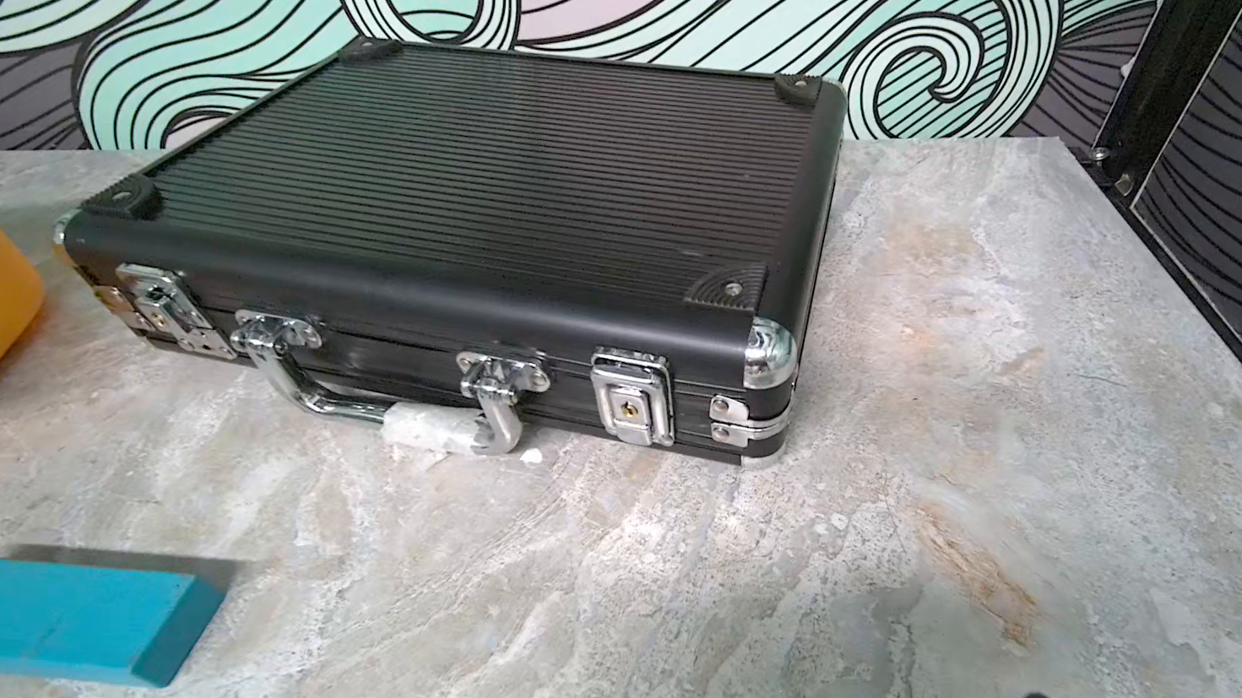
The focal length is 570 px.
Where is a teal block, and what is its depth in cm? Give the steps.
Pixel: (40, 619)
Opposite edges: (47, 676), (57, 563)
Size in the image = sqrt((57 - 47)^2 + (676 - 563)^2) = 113 px
Real size ≈ 3.3 cm
Distance from the camera = focal length * real size / size in the image = 570 * 3.3 / 113 = 16.6 cm
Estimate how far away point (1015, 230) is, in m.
0.339
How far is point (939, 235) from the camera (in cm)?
33.3
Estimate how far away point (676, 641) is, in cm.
18.4
